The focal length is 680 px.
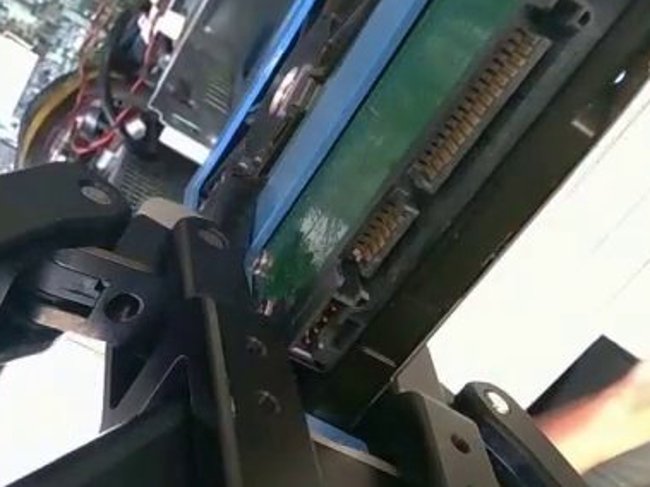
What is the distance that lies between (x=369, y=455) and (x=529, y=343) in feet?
1.589

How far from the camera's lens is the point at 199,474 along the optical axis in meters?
0.076

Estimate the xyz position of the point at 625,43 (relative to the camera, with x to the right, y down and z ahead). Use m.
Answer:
(0.038, -0.026, 0.092)

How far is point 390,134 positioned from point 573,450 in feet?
2.515

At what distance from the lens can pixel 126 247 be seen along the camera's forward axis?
113 mm

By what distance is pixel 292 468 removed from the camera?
77 millimetres

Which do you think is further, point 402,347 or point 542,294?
point 542,294

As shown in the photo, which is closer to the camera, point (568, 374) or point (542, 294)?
point (542, 294)

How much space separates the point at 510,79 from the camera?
96 millimetres

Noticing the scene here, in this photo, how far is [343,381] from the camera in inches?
4.46

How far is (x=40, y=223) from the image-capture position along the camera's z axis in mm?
96

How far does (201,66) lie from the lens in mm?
271

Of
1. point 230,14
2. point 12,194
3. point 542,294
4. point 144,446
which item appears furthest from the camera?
point 542,294

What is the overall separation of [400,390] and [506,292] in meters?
0.432

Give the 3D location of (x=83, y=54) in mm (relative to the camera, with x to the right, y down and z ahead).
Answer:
(-139, -109, 381)

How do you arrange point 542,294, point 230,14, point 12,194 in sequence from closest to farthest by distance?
point 12,194 → point 230,14 → point 542,294

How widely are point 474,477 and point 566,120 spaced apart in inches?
1.98

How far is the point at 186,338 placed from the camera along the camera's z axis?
9.6 cm

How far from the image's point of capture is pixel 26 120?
329 millimetres

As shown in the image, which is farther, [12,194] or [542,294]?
[542,294]

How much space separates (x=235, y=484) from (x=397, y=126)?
63mm

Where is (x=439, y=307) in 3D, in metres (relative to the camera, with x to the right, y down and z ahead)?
(0.018, 0.010, 0.108)

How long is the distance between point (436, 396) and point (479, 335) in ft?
1.434
